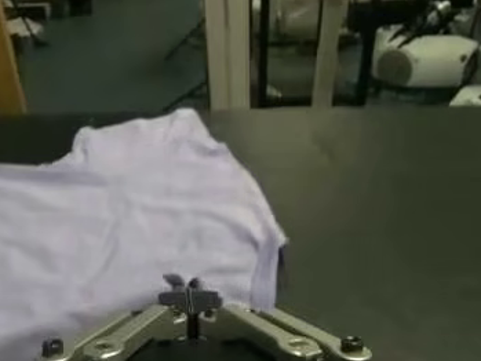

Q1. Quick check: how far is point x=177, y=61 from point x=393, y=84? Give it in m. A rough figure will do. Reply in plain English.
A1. The straight-line distance between point x=177, y=61 and point x=393, y=84 is 1.5m.

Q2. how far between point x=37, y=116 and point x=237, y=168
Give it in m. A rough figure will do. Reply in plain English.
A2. Measured point to point, point x=37, y=116 and point x=237, y=168 are 0.3m apart.

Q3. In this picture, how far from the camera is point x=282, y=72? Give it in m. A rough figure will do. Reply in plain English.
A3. The depth of point x=282, y=72 is 3.0m.

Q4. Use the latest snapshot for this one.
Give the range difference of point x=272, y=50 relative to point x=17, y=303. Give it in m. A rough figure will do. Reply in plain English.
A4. The range offset of point x=272, y=50 beyond point x=17, y=303 is 3.1m.

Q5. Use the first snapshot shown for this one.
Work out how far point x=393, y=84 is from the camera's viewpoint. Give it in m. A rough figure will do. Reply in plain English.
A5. The camera is separated from point x=393, y=84 by 2.7m.

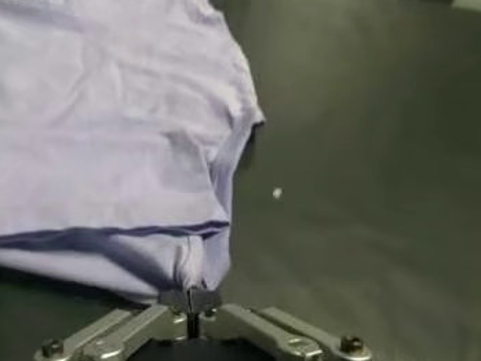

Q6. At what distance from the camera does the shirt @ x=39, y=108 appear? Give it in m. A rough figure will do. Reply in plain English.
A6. The camera depth at the shirt @ x=39, y=108 is 0.3m.

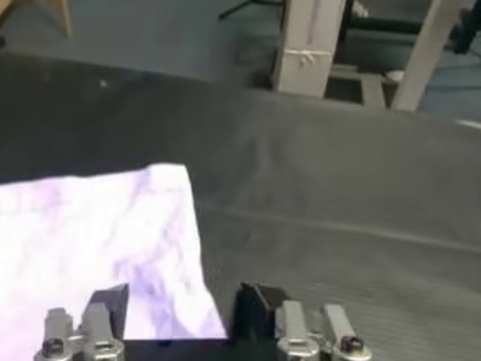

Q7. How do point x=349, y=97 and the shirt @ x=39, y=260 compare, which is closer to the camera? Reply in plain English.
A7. Depth-wise, of point x=349, y=97 and the shirt @ x=39, y=260, the nearer is the shirt @ x=39, y=260.

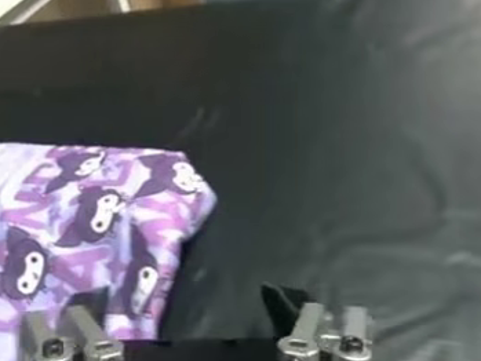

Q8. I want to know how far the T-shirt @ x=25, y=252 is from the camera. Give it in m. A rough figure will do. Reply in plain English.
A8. The z-distance from the camera to the T-shirt @ x=25, y=252 is 0.3m.

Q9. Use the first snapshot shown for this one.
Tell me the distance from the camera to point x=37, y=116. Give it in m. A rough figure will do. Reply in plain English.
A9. The camera is separated from point x=37, y=116 by 0.6m.

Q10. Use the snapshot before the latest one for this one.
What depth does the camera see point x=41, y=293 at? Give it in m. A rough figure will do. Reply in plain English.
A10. The range from the camera to point x=41, y=293 is 0.2m.

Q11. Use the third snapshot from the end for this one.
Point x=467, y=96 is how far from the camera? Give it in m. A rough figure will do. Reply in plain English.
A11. Along the camera's viewing axis, point x=467, y=96 is 0.4m out.

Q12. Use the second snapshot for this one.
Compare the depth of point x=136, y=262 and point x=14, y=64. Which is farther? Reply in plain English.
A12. Of the two, point x=136, y=262 and point x=14, y=64, the farther is point x=14, y=64.

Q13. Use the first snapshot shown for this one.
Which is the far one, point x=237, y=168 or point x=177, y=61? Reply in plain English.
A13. Between point x=177, y=61 and point x=237, y=168, the one that lies farther from the camera is point x=177, y=61.

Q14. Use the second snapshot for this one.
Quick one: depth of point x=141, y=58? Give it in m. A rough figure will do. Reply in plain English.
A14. The depth of point x=141, y=58 is 0.4m.

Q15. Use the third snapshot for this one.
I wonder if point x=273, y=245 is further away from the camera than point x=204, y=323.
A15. Yes

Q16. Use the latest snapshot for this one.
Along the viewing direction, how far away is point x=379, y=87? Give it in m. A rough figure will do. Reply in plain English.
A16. Measured from the camera, point x=379, y=87 is 0.4m away.

